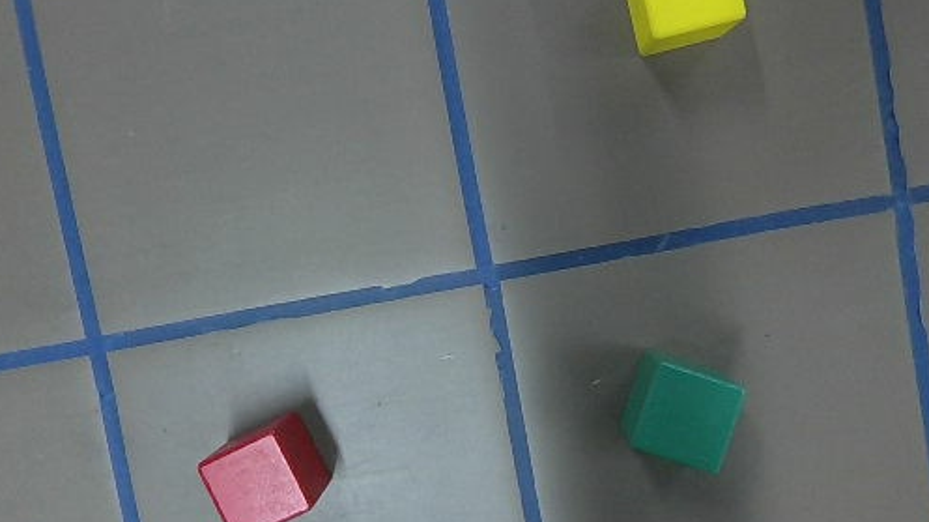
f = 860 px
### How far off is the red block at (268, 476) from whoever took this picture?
46.8 cm

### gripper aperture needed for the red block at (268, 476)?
6.5 cm

